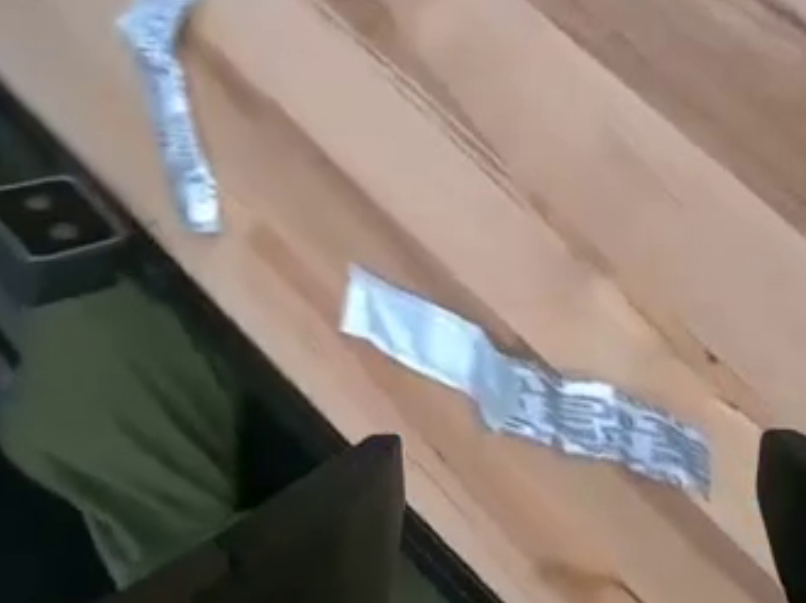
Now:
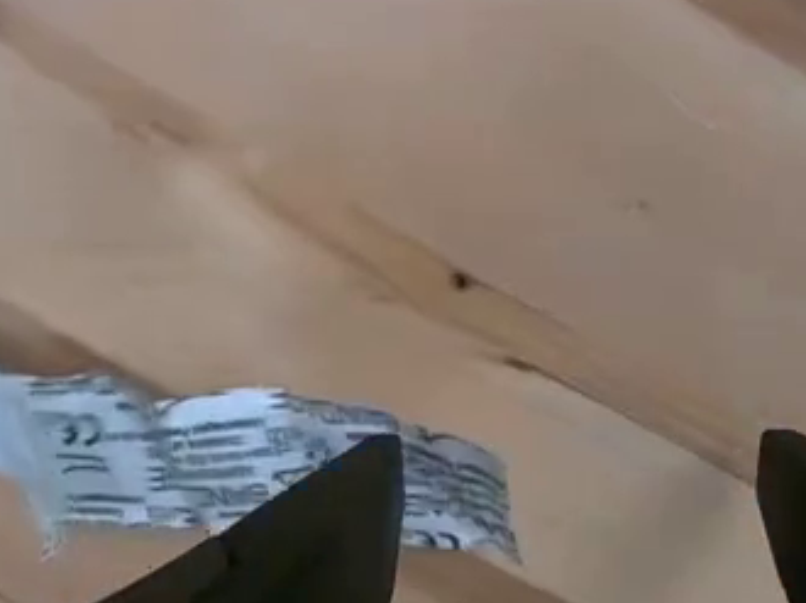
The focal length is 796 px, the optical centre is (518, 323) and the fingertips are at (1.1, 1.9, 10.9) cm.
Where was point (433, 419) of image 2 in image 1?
[684, 418]
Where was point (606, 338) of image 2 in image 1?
[775, 401]
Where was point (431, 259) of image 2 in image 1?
[701, 347]
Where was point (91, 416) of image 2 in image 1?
[524, 379]
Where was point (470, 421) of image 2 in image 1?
[700, 424]
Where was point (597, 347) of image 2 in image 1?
[769, 404]
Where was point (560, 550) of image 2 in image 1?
[728, 500]
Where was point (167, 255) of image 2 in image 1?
[580, 316]
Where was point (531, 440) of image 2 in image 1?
[727, 441]
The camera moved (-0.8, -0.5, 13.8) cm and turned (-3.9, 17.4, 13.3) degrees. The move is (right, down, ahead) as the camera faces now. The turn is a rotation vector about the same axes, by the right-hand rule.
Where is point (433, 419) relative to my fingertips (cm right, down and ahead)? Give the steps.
In image 1: (684, 418)
Lens distortion: small
With the camera's turn undone = (684, 418) rotated by (3.9, -17.4, -13.3) degrees = (452, 350)
Shift in y = 350 - 419 = -69 px
Pixels from centre = 350 - 323 = 27 px
Depth = (focal length × move down - pixels from centre × move ahead) / shift = (796 × (-0.5) - 27 × 13.8) / (-69) = (-398 - 372.6) / (-69) = -770.6 / (-69) = 11.2 cm
Right of the camera = (x - centre x) × depth / focal length = (433 - 518) × 11.2 / 796 = -1.2 cm
Down from the camera = (y - centre y) × depth / focal length = (419 - 323) × 11.2 / 796 = 1.4 cm
From the fingertips = (right, down, depth) - fingertips = (-1.2, 1.4, 11.2) - (1.1, 1.9, 10.9) = (-2.3, -0.5, 0.3) cm
If I closed now, would that point be between the fingertips? maybe
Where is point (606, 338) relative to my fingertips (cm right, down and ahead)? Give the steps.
In image 1: (775, 401)
Lens distortion: small
With the camera's turn undone = (775, 401) rotated by (3.9, -17.4, -13.3) degrees = (531, 313)
Shift in x = 531 - 606 = -75 px
Pixels from centre = 531 - 518 = 13 px
Depth = (focal length × move right - pixels from centre × move ahead) / shift = (796 × (-0.8) - 13 × 13.8) / (-75) = (-636.8 - 179.4) / (-75) = -816.2 / (-75) = 10.9 cm
Right of the camera = (x - centre x) × depth / focal length = (606 - 518) × 10.9 / 796 = 1.2 cm
Down from the camera = (y - centre y) × depth / focal length = (338 - 323) × 10.9 / 796 = 0.2 cm
From the fingertips = (right, down, depth) - fingertips = (1.2, 0.2, 10.9) - (1.1, 1.9, 10.9) = (0.1, -1.7, 0.0) cm
If I closed now, would that point be between the fingertips? maybe
